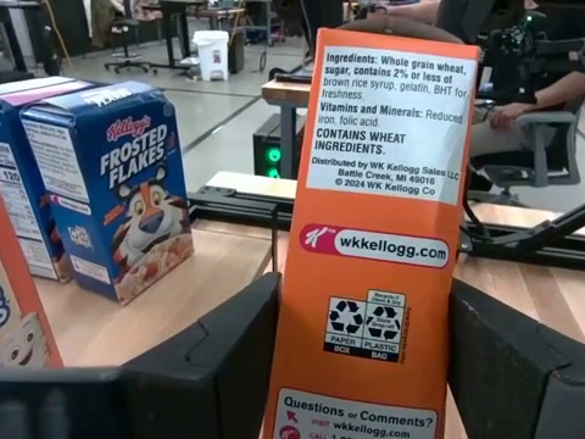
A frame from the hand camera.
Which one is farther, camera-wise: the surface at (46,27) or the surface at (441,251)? surface at (46,27)
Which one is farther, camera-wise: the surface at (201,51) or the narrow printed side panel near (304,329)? surface at (201,51)
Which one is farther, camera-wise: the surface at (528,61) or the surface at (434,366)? surface at (528,61)
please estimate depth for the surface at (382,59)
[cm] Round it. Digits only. 9
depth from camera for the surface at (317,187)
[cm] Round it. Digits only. 9
